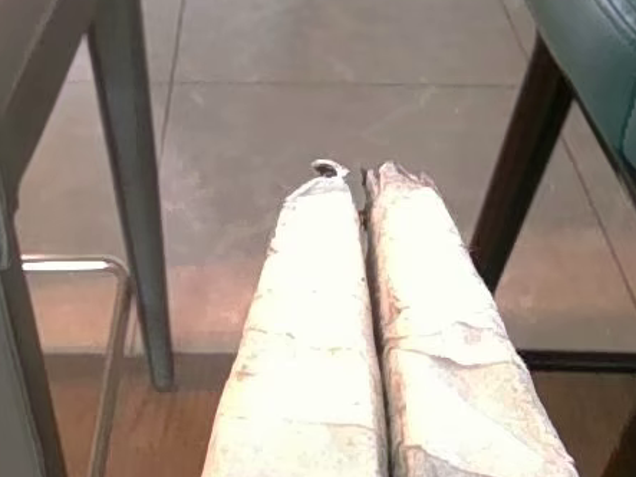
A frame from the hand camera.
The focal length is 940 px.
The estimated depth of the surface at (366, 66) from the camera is 154.0 centimeters.
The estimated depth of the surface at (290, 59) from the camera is 155.7 centimeters.
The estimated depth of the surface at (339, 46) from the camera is 158.6 centimeters.
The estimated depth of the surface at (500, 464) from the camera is 8.5 centimeters.
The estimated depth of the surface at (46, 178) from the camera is 129.0 centimeters.
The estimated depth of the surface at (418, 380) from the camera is 9.4 centimeters.
